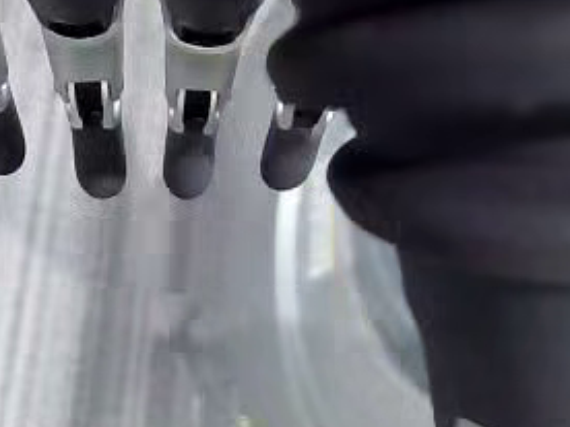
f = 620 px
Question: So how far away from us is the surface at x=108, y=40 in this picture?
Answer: 14.6 centimetres.

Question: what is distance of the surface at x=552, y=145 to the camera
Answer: 4.9 centimetres.

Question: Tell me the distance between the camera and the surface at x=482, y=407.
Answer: 6.2 centimetres.

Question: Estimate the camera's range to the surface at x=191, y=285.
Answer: 66.2 centimetres.

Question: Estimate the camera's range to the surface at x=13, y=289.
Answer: 58.6 centimetres.

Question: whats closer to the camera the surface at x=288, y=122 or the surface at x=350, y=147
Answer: The surface at x=350, y=147.

